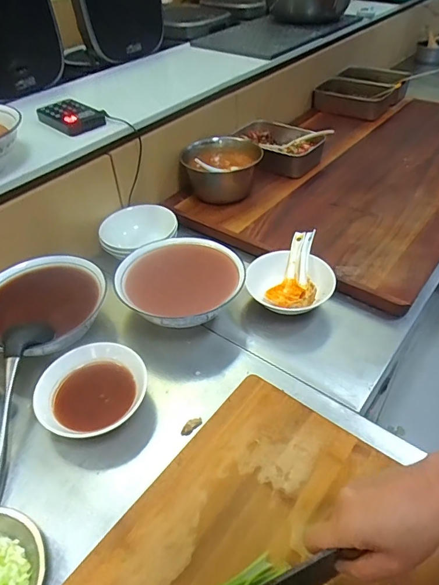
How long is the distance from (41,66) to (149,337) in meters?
0.696

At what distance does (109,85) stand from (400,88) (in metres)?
0.789

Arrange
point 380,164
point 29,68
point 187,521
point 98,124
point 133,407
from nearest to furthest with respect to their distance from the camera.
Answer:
point 187,521, point 133,407, point 98,124, point 29,68, point 380,164

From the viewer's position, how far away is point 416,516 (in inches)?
13.36

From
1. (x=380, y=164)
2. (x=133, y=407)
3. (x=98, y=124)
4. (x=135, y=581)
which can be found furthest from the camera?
(x=380, y=164)

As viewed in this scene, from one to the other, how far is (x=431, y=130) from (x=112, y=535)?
121.0cm

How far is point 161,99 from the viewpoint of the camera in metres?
1.142

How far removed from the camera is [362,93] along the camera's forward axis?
1197 millimetres

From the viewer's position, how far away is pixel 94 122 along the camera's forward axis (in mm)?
845

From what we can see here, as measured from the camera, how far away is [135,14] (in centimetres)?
110.9

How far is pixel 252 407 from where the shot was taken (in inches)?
23.58

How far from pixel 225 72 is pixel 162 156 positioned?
283mm

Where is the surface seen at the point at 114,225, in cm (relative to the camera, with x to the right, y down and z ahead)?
(-21.6, -13.7, 86.9)

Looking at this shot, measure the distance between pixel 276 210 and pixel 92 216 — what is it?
0.392 meters

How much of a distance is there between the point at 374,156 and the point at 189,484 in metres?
0.909

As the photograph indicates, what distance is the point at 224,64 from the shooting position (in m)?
1.092

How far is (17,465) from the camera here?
1.870 ft

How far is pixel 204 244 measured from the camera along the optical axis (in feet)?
2.635

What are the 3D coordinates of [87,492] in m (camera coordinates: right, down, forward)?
(-0.178, 0.271, 0.573)

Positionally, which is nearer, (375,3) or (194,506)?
(194,506)

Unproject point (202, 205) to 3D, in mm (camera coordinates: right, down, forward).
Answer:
(-38, -201, 979)

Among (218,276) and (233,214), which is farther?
(233,214)

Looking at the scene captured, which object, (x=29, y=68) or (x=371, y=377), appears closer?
(x=371, y=377)
